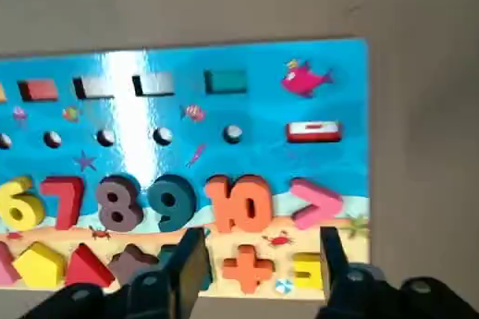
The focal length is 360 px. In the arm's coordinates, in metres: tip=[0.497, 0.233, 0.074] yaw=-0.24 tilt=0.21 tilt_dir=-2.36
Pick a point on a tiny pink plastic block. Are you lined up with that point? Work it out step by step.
Tiny pink plastic block: pixel (4, 272)
Where the gripper would land: (283, 170)
Error right in the image ≈ -0.211 m
Error up in the image ≈ -0.091 m
Image right, in the arm's axes = (cos(yaw), sin(yaw)) = (cos(-0.24), sin(-0.24)) = (0.971, -0.238)
Image up, in the arm's axes = (-sin(yaw), cos(yaw)) = (0.238, 0.971)
Move = error right * image right + error up * image up = -0.211 * (0.971, -0.238) + (-0.091) * (0.238, 0.971) = (-0.227, -0.038) m
Goal = tip + move = (0.497, 0.233) + (-0.227, -0.038) = (0.270, 0.195) m
Length of the move = sqrt((-0.227)^2 + (-0.038)^2) = 0.230 m
Lined up (within 0.02 m)? 0.230 >= 0.02, so no
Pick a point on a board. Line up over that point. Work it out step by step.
Board: pixel (121, 150)
Where the gripper would land: (283, 170)
Error right in the image ≈ -0.104 m
Error up in the image ≈ 0.011 m
Image right, in the arm's axes = (cos(yaw), sin(yaw)) = (cos(-0.24), sin(-0.24)) = (0.971, -0.238)
Image up, in the arm's axes = (-sin(yaw), cos(yaw)) = (0.238, 0.971)
Move = error right * image right + error up * image up = -0.104 * (0.971, -0.238) + 0.011 * (0.238, 0.971) = (-0.098, 0.035) m
Goal = tip + move = (0.497, 0.233) + (-0.098, 0.035) = (0.399, 0.268) m
Length of the move = sqrt((-0.098)^2 + 0.035^2) = 0.104 m
Lined up before moving (within 0.02 m)? 0.104 >= 0.02, so no
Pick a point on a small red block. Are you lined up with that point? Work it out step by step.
Small red block: pixel (86, 269)
Where the gripper would land: (283, 170)
Error right in the image ≈ -0.143 m
Error up in the image ≈ -0.081 m
Image right, in the arm's axes = (cos(yaw), sin(yaw)) = (cos(-0.24), sin(-0.24)) = (0.971, -0.238)
Image up, in the arm's axes = (-sin(yaw), cos(yaw)) = (0.238, 0.971)
Move = error right * image right + error up * image up = -0.143 * (0.971, -0.238) + (-0.081) * (0.238, 0.971) = (-0.158, -0.045) m
Goal = tip + move = (0.497, 0.233) + (-0.158, -0.045) = (0.339, 0.188) m
Length of the move = sqrt((-0.158)^2 + (-0.045)^2) = 0.164 m
Lined up (within 0.02 m)? 0.164 >= 0.02, so no
